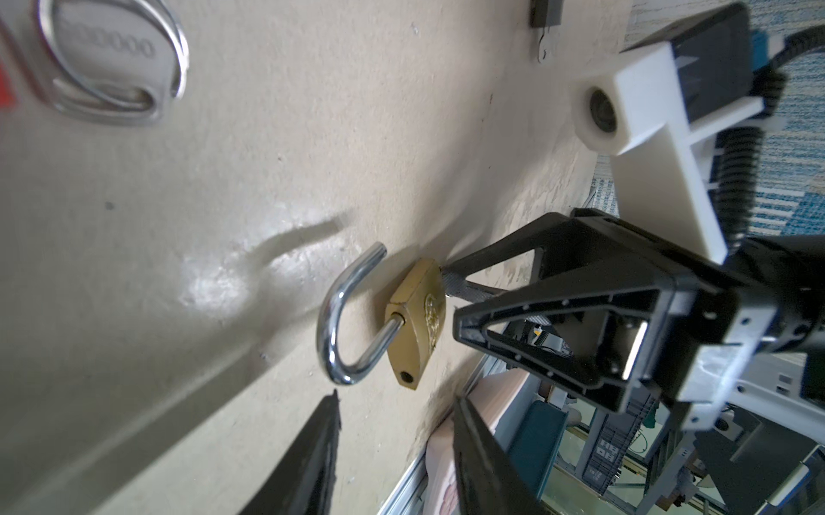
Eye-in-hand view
The hand-frame displacement from the fingertips to the brass padlock @ (419, 299) is 1.2 centimetres to the right, 0.6 centimetres up and 5.2 centimetres forward.
